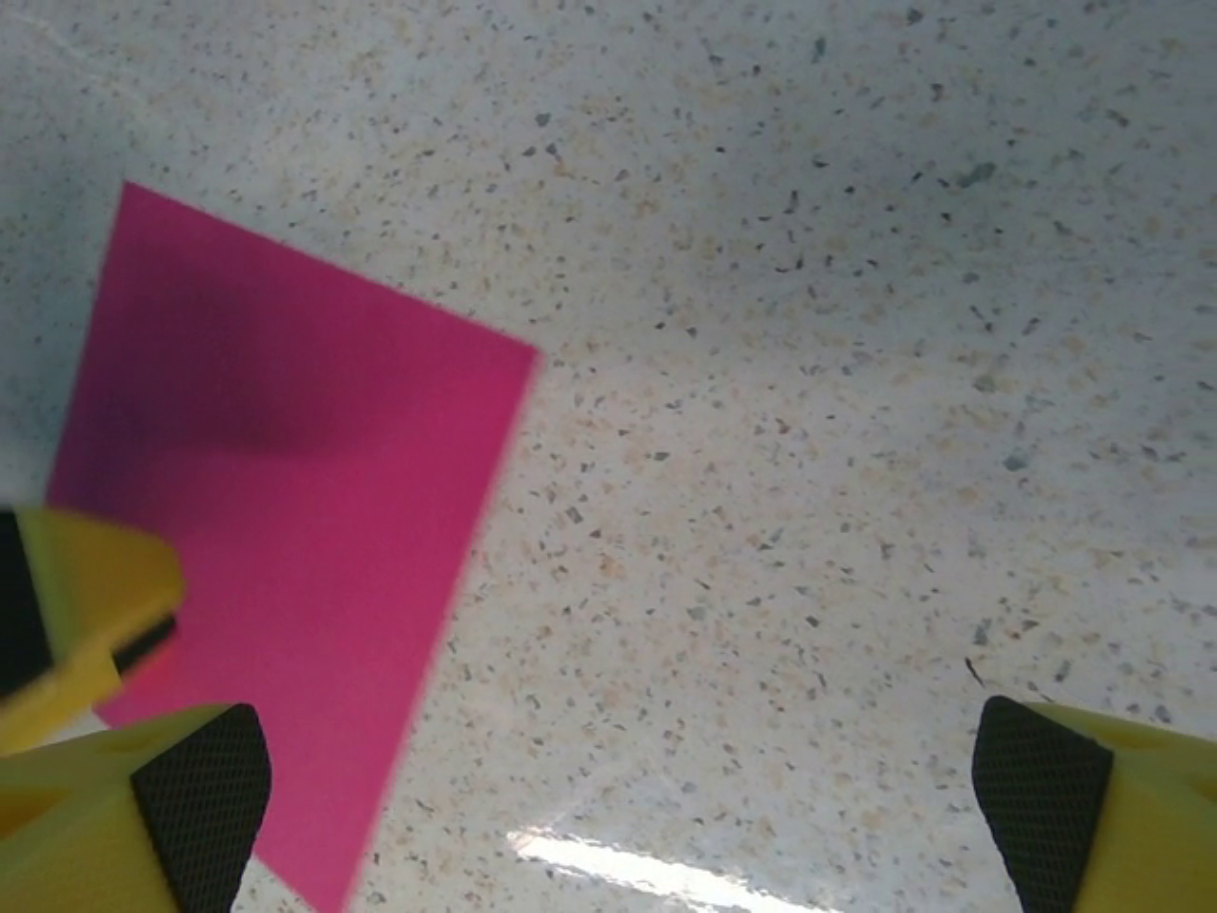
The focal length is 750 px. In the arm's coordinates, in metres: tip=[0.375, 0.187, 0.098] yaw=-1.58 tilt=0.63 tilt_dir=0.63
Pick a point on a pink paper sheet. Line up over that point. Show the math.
Pink paper sheet: pixel (280, 413)
Where the gripper would land: (772, 624)
Gap right in the picture ≈ -0.156 m
Gap up in the picture ≈ 0.058 m
Picture right, in the arm's axes = (cos(yaw), sin(yaw)) = (cos(-1.58), sin(-1.58)) = (-0.009, -1.000)
Picture up, in the arm's axes = (-sin(yaw), cos(yaw)) = (1.000, -0.009)
Move = gap right · picture right + gap up · picture up = -0.156 · (-0.009, -1.000) + 0.058 · (1.000, -0.009) = (0.059, 0.155) m
Target = tip + move = (0.375, 0.187) + (0.059, 0.155) = (0.434, 0.342) m
Length of the move = √(0.059² + 0.155²) = 0.166 m
Lined up before the move (within 0.02 m)? 0.166 ≥ 0.02, so no
